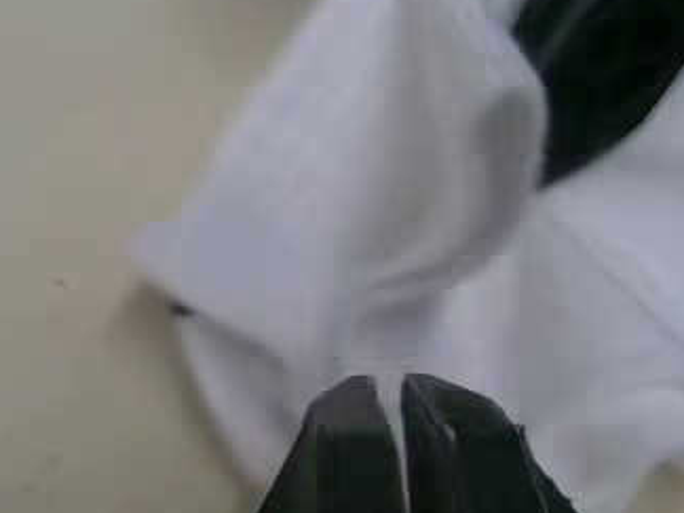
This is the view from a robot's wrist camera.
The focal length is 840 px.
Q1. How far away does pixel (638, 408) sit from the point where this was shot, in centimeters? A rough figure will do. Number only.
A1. 11

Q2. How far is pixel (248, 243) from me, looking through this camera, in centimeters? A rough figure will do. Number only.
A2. 11

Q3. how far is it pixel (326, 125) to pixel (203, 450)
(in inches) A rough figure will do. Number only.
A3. 2

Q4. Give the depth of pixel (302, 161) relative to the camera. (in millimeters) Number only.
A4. 117

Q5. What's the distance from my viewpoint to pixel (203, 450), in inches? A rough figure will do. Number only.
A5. 5

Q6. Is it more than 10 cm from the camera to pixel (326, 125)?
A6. Yes

